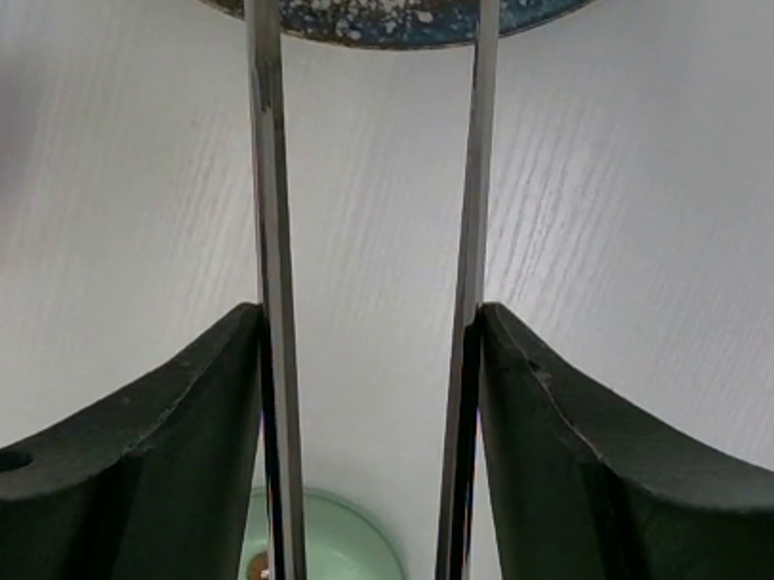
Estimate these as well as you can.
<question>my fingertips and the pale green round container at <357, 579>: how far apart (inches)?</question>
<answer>Approximately 8.5 inches</answer>
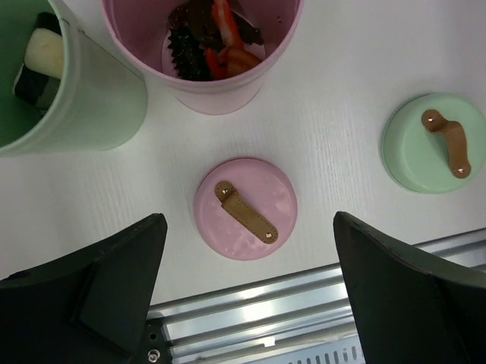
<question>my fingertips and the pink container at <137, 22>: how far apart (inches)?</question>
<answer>Approximately 6.1 inches</answer>
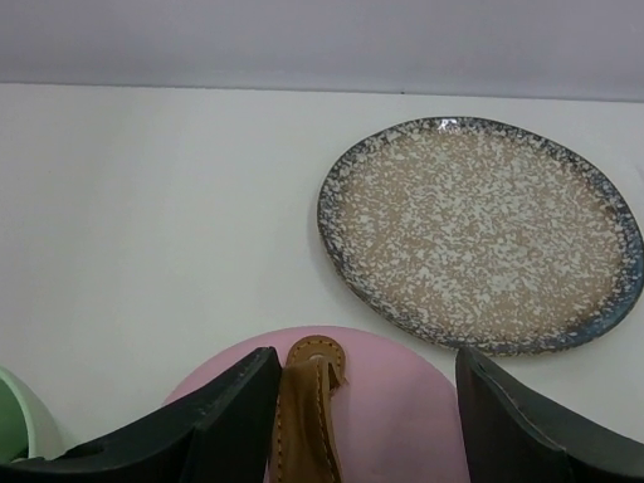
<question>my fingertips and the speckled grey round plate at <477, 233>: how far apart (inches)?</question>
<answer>Approximately 11.6 inches</answer>
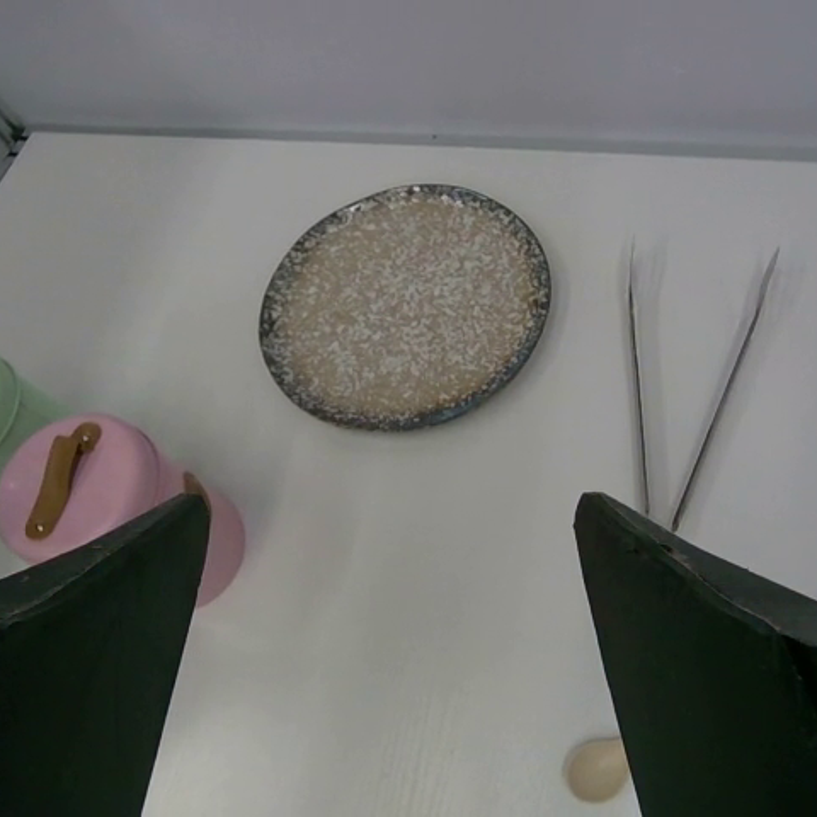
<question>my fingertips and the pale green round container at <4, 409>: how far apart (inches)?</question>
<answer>Approximately 17.7 inches</answer>
